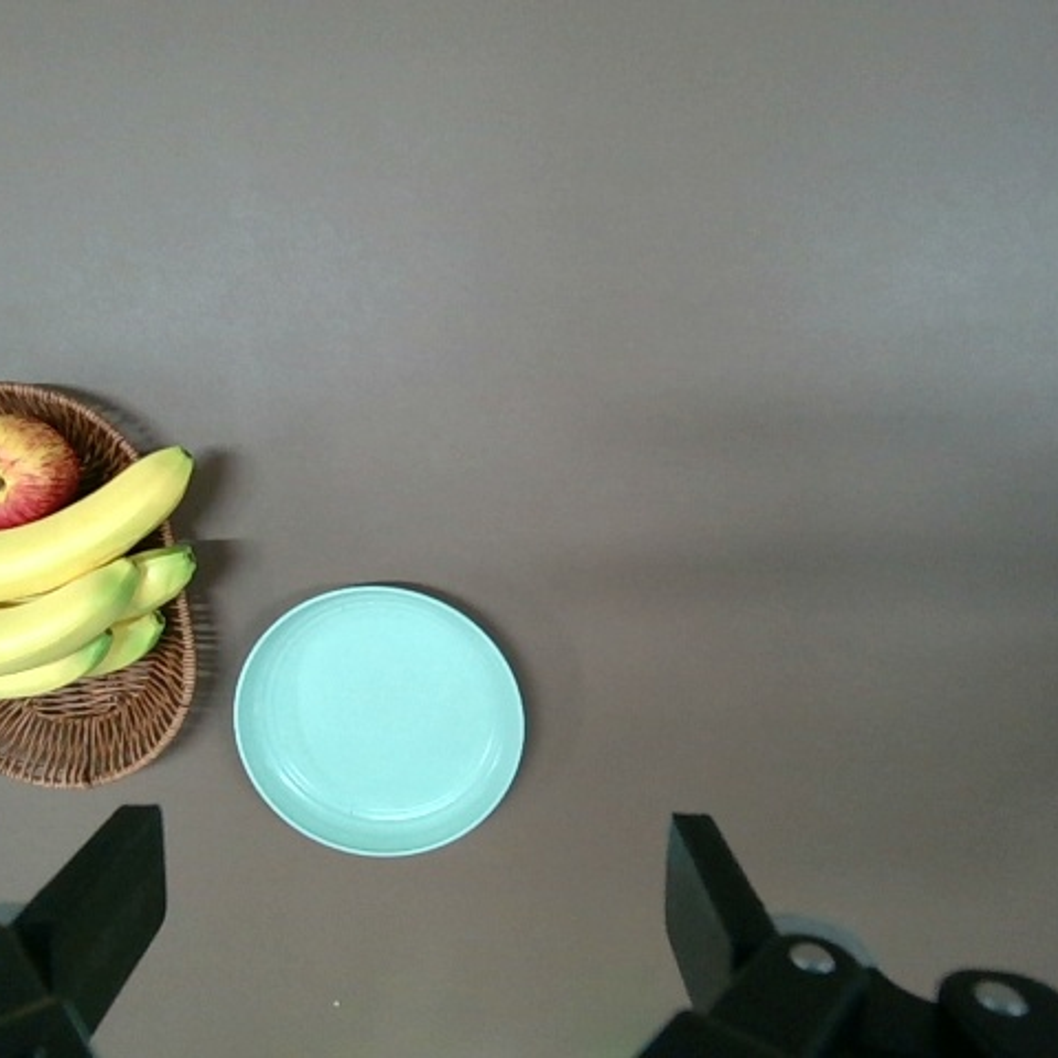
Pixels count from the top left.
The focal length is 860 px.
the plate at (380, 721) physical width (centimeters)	20.0
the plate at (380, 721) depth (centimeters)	60.2
